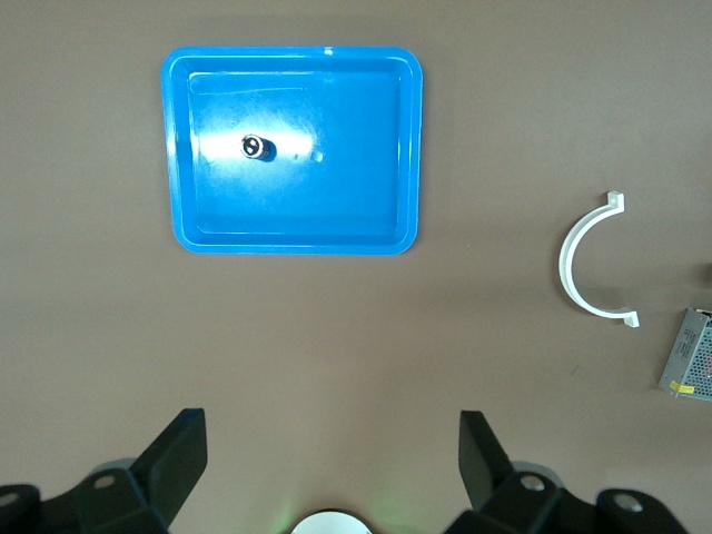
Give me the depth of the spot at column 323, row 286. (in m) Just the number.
0.629
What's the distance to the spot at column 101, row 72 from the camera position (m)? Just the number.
0.566
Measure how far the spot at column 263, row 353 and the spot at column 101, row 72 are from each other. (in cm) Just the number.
44.2
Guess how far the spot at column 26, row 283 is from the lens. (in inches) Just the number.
24.8
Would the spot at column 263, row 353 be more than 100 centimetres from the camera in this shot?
No
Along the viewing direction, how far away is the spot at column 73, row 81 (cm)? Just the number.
56.9
